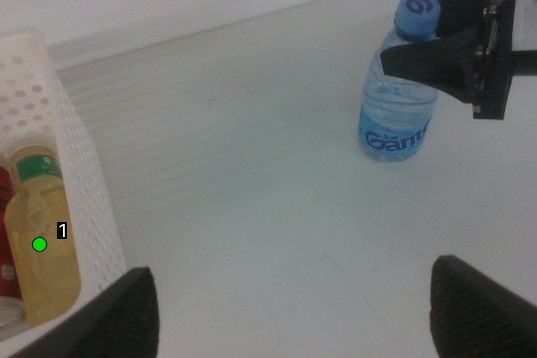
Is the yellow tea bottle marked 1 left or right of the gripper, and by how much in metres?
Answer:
Left 0.186 metres
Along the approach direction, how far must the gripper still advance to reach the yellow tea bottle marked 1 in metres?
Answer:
Approx. 0.198 metres
